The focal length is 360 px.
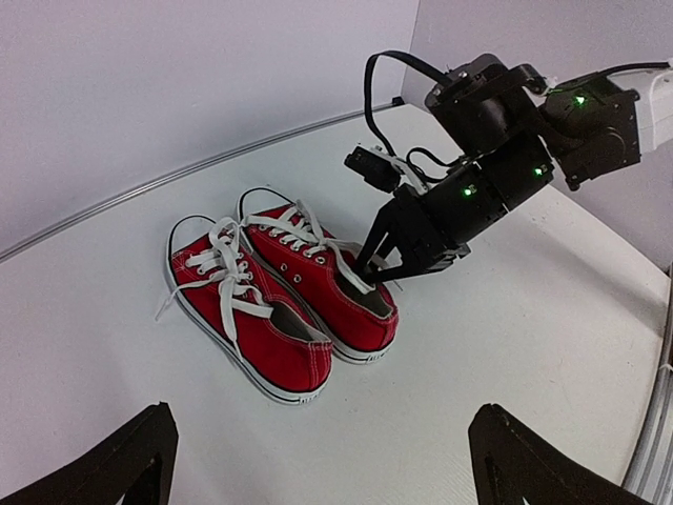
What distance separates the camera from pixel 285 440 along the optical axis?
0.271m

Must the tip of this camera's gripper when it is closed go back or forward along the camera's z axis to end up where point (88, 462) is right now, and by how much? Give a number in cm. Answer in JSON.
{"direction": "back", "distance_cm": 3.7}

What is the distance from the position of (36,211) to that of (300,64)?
0.513 m

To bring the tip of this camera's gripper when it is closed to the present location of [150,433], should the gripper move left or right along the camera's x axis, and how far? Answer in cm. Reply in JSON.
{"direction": "left", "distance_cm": 4.7}

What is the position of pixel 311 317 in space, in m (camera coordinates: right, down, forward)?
(-0.014, 0.063, 0.315)

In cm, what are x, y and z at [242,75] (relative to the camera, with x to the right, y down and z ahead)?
(-14.1, -28.2, 53.7)

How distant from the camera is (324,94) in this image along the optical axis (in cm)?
68.3

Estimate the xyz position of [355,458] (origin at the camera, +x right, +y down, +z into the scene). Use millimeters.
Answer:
(24, 178, 265)

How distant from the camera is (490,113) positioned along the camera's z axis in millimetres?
221

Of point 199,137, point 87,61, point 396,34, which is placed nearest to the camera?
point 87,61

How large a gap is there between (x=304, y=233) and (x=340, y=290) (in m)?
0.083

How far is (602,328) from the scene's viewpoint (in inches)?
14.83

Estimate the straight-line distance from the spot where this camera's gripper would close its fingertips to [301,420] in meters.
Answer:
0.218

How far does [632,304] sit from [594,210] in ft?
0.799

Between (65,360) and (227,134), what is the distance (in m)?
0.445

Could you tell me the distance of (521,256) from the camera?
1.511ft

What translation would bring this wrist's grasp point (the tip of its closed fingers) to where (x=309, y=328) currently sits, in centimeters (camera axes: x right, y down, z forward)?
(-1.5, 1.6, 19.3)

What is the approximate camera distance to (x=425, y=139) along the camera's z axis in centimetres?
67.5

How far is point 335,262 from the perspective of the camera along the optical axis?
0.335 meters

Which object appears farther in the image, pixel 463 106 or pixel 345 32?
pixel 345 32

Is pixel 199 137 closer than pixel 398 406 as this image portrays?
No

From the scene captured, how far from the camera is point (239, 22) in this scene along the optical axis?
1.543ft

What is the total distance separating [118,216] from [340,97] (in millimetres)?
502

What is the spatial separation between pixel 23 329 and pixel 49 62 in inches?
12.95

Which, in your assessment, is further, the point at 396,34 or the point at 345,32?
the point at 396,34

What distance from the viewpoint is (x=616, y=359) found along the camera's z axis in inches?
13.48

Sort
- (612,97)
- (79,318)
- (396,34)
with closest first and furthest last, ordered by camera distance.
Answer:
(612,97), (79,318), (396,34)
